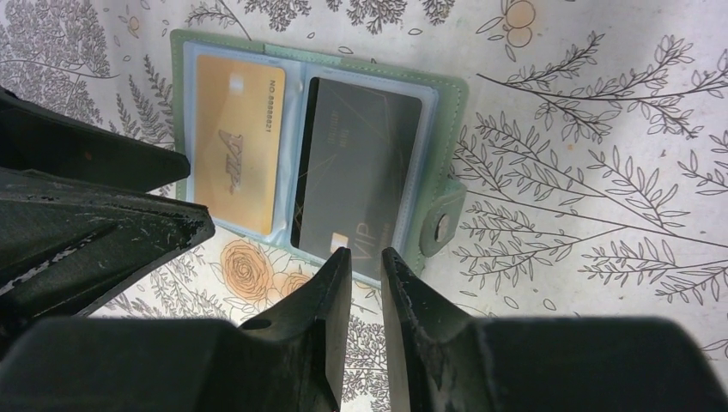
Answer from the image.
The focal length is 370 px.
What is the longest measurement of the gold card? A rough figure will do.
about 84 mm
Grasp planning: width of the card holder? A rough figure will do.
about 98 mm
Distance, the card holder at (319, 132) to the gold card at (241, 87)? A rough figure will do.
about 48 mm
